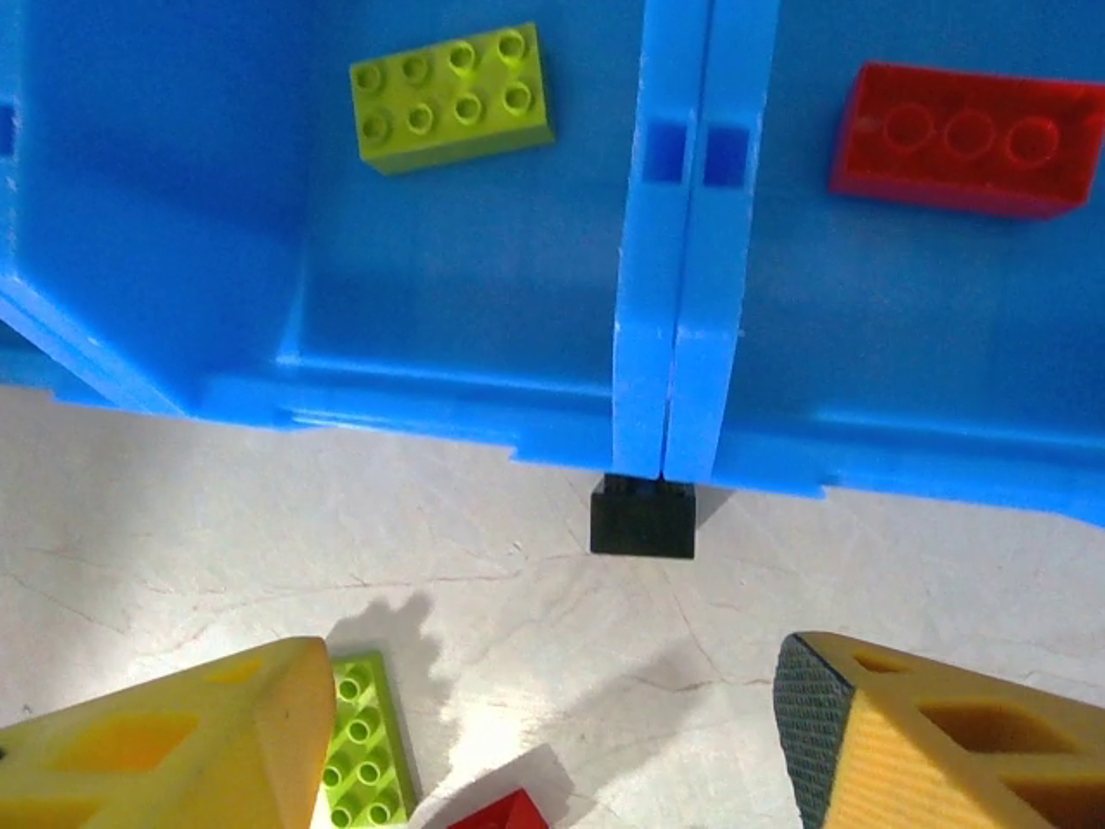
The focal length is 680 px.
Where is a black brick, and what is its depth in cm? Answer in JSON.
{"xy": [644, 517], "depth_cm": 20.5}
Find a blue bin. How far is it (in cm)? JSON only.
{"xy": [665, 259], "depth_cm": 12.0}
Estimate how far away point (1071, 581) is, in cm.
21.1
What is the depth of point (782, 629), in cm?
23.0
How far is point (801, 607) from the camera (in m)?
0.23
